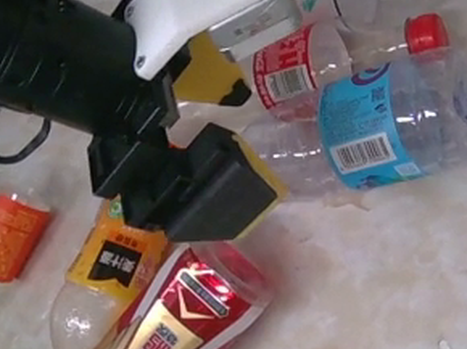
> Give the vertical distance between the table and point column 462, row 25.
0.0 cm.
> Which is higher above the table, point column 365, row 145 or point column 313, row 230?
Point column 365, row 145.
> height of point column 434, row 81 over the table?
5.9 cm.
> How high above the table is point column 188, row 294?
7.0 cm.
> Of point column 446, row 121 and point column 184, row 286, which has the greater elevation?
Point column 184, row 286.
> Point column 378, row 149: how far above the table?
6.0 cm.
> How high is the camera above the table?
34.0 cm.
